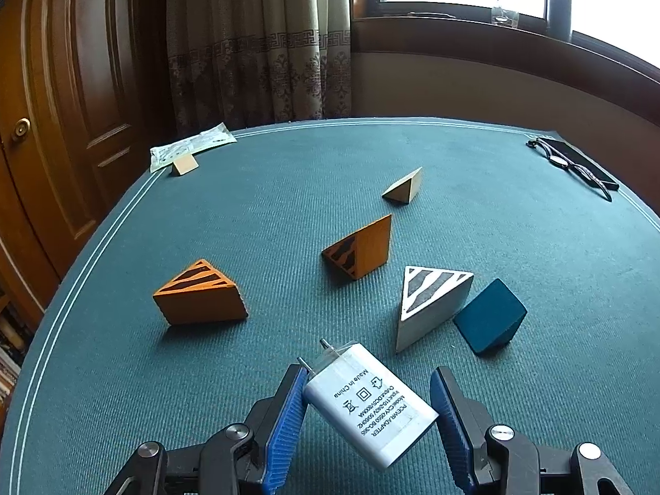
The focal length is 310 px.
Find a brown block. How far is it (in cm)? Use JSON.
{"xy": [200, 294], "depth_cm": 16.1}
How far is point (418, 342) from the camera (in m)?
0.17
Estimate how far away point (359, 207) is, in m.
0.27
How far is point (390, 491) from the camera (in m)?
0.12
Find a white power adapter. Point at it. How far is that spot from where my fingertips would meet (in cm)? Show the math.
Where the fingertips would meet: at (366, 371), depth ≈ 13.1 cm
White power adapter: at (357, 394), depth ≈ 10.4 cm
Forward = object depth - fingertip depth = 10.4 - 13.1 = -2.7 cm
Right of the fingertips ≈ -0.3 cm
Down from the fingertips ≈ 0.1 cm
Distance = √(forward² + right² + down²) = √((-2.7)² + (-0.3)² + 0.1²) = 2.7 cm
